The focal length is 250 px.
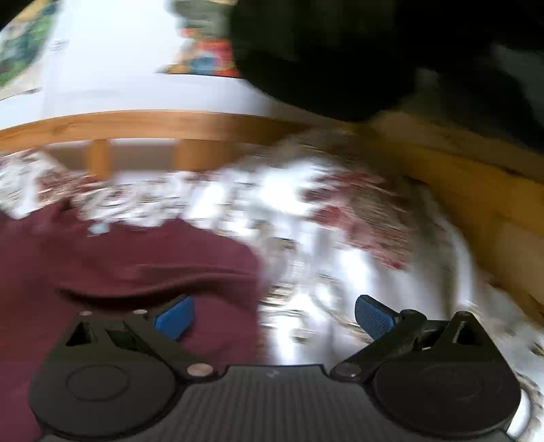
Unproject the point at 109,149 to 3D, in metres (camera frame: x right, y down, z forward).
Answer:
(-0.327, -0.172, 0.398)

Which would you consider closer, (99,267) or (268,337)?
(268,337)

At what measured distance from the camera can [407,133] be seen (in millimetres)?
376

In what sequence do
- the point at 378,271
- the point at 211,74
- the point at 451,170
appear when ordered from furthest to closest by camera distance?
the point at 211,74, the point at 451,170, the point at 378,271

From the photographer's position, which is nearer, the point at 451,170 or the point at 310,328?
the point at 310,328

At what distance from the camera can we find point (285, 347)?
0.166 metres

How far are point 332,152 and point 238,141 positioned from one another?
0.203 m

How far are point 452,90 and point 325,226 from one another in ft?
0.762

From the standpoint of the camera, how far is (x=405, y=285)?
0.219 m

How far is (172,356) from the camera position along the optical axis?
6.2cm

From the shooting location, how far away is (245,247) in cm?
23.5

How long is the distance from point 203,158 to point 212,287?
326mm

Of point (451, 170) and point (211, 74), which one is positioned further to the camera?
point (211, 74)

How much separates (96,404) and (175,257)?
203 mm

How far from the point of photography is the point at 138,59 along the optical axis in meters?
0.388

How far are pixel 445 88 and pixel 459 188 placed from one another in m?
0.136

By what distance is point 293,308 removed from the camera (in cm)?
19.1

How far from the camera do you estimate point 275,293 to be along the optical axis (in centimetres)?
20.5

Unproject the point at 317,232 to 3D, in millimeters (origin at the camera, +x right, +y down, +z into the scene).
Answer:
(40, -5, 241)

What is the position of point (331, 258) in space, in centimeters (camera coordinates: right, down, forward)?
(5.1, 2.0, 22.7)

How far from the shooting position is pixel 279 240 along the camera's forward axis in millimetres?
247

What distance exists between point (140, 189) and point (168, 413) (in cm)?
41.5

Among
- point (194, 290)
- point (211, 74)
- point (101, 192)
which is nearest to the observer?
point (194, 290)
